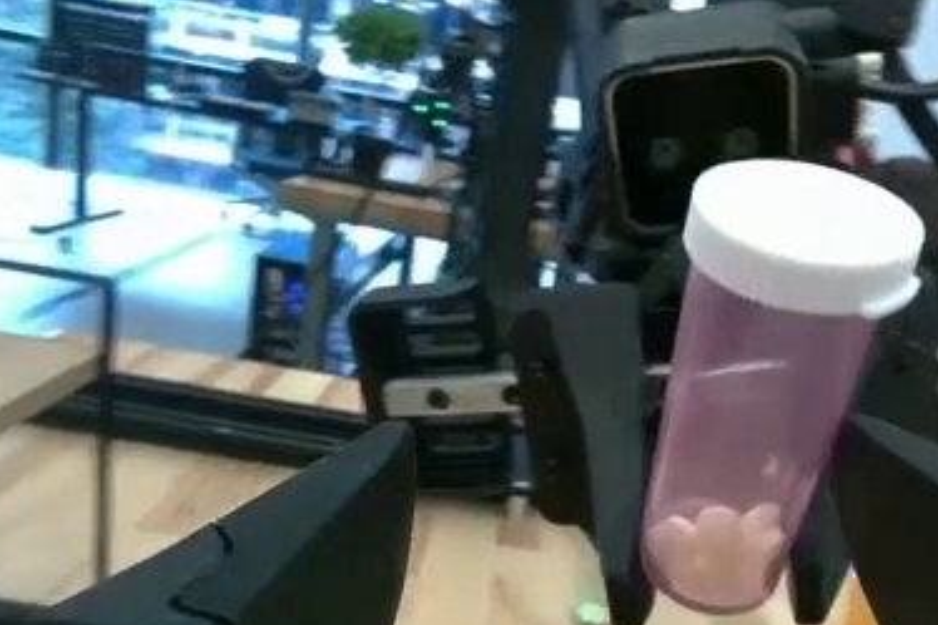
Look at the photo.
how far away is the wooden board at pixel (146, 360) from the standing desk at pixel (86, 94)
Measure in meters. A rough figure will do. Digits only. 3.80
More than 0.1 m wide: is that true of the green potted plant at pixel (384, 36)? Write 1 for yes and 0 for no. 1
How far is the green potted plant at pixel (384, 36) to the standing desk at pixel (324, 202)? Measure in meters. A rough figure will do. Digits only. 0.42
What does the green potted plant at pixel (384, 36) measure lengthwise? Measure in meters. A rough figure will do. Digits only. 0.21
